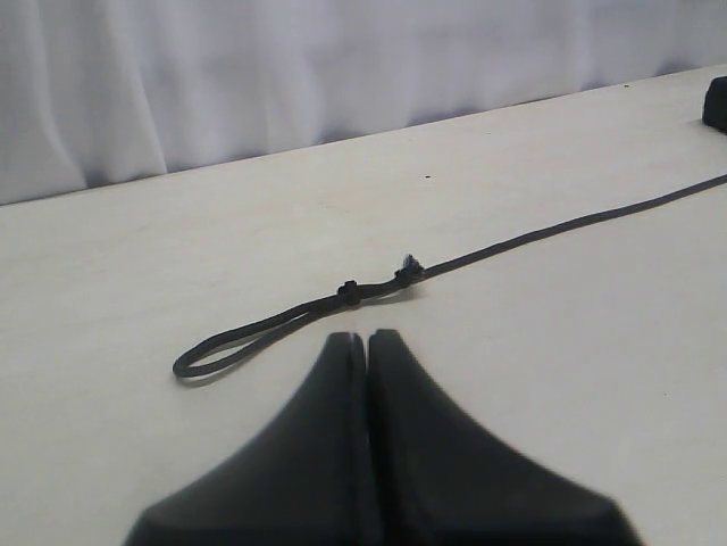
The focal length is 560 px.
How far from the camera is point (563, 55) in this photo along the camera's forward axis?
32.37 inches

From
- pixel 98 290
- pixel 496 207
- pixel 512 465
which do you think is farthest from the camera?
pixel 496 207

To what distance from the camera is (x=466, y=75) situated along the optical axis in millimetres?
777

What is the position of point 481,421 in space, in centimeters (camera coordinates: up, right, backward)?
(-10.5, 7.2, -33.9)

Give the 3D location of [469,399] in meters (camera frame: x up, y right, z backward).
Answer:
(-0.096, 0.068, -0.353)

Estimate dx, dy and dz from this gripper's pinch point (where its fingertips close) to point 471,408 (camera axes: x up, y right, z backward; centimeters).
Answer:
(-6.8, 6.7, -22.7)

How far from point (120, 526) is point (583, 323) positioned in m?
0.321

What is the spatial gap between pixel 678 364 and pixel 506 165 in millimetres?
327

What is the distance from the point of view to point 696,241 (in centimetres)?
49.3

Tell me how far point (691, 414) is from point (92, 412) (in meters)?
0.368

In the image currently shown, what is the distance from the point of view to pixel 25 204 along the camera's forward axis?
61.3 centimetres

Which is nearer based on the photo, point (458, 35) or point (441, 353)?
point (441, 353)

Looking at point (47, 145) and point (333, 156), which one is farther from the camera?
point (333, 156)

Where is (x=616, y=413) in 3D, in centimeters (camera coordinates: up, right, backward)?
(-10.0, 15.4, -34.0)

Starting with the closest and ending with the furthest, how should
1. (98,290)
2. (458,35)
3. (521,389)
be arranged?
(521,389), (98,290), (458,35)

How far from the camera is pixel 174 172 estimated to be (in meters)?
0.673

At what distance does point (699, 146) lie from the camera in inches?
26.35

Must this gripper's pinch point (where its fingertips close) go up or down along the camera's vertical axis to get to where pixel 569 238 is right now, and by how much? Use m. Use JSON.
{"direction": "up", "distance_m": 0.041}

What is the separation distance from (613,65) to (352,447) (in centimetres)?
94.1

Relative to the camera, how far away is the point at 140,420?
0.352 meters

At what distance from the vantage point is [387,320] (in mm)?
422

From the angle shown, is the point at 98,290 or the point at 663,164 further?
the point at 663,164

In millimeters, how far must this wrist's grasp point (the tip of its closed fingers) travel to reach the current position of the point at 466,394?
255

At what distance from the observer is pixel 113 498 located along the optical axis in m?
0.306

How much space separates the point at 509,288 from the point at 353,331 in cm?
13.2

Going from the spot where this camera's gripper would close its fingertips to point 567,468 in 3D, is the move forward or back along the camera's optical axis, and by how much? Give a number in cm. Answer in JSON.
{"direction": "forward", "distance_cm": 19.0}

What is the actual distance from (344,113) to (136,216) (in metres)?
0.294
